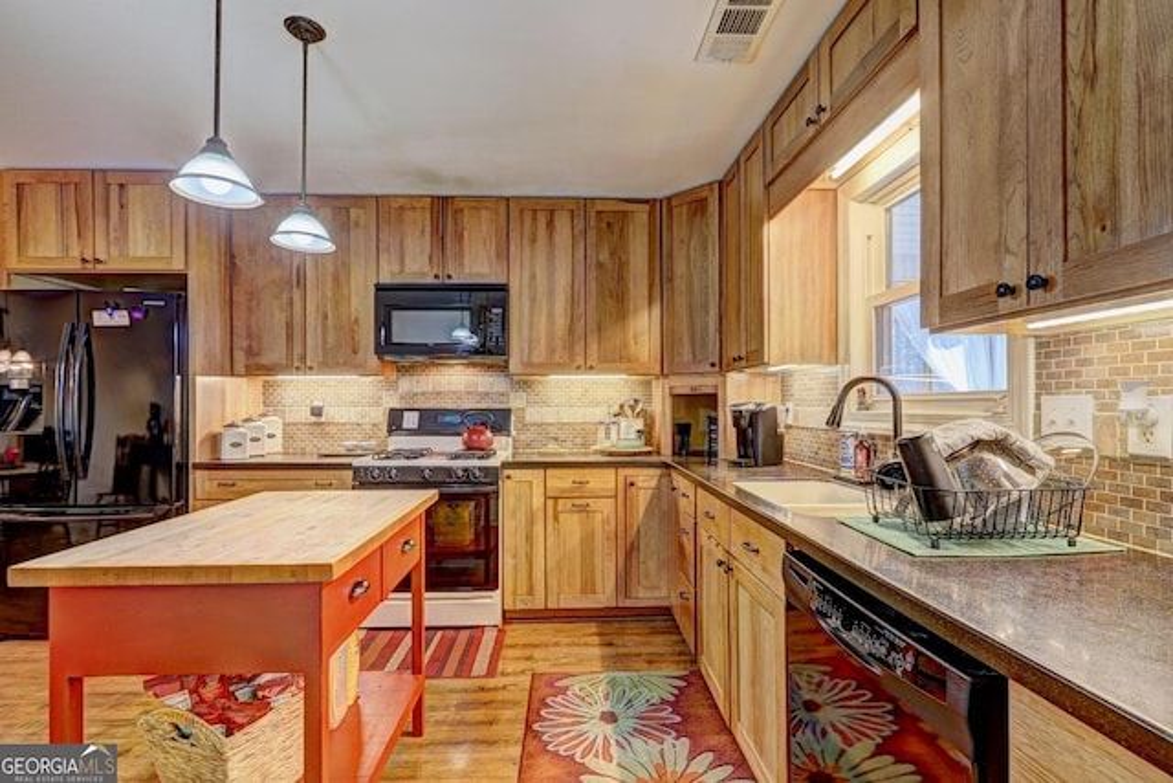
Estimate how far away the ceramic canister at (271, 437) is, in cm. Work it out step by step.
Endpoints: (270, 415), (275, 454)
Actual span ≈ 24.2 cm
Span in pixels = sqrt((275 - 270)^2 + (454 - 415)^2) = 39 px
Focal length ≈ 590 px
Distance from the camera = focal length * actual span / span in pixels = 590 * 24.2 / 39 = 366.1 cm
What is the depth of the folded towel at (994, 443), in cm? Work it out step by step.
Endpoints: (930, 434), (1054, 460)
Actual span ≈ 26.3 cm
Span in pixels = sqrt((1054 - 930)^2 + (460 - 434)^2) = 127 px
Distance from the camera = focal length * actual span / span in pixels = 590 * 26.3 / 127 = 122.2 cm
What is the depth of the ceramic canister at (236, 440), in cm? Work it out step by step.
Endpoints: (234, 423), (234, 460)
Actual span ≈ 20.6 cm
Span in pixels = 460 - 423 = 37 px
Distance from the camera = focal length * actual span / span in pixels = 590 * 20.6 / 37 = 328.5 cm
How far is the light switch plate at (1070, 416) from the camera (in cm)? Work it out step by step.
Endpoints: (1040, 416), (1093, 416)
Actual span ≈ 12.0 cm
Span in pixels = 1093 - 1040 = 53 px
Distance from the camera = focal length * actual span / span in pixels = 590 * 12.0 / 53 = 133.6 cm
